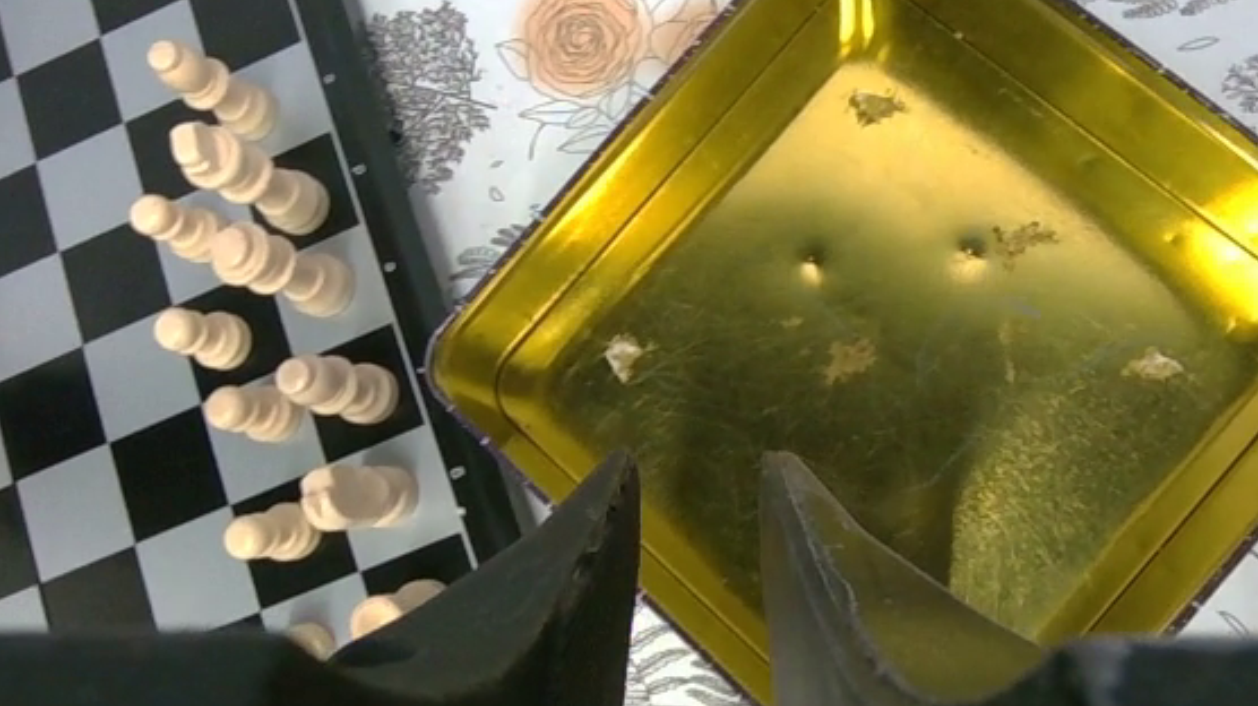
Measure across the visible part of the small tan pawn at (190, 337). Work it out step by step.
Actual size ≈ 2.6 cm
Edge pixels: (153, 334), (250, 344)
Size in pixels = √((250 − 153)² + (344 − 334)²) = 98 px
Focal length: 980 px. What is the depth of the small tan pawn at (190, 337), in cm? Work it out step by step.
Depth = focal length × actual size ÷ size in pixels = 980 × 2.6 ÷ 98 = 26.0 cm
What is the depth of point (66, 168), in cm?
30.3
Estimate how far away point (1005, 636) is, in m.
0.078
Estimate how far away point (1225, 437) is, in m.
0.256
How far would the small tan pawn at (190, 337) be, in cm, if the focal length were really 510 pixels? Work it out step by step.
Depth = focal length × actual size ÷ size in pixels = 510 × 2.6 ÷ 98 = 13.5 cm
